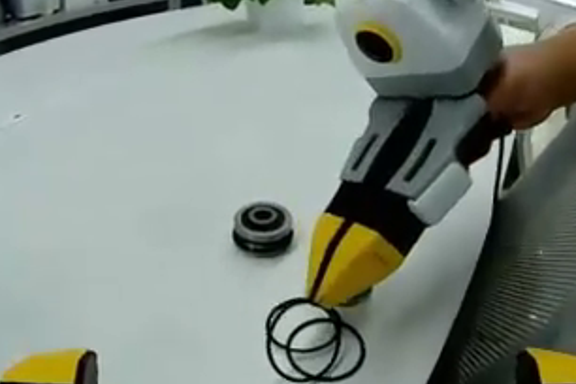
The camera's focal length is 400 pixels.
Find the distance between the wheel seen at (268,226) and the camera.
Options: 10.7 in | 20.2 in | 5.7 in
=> 10.7 in
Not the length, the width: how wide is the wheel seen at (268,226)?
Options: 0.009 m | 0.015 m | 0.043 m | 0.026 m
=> 0.043 m
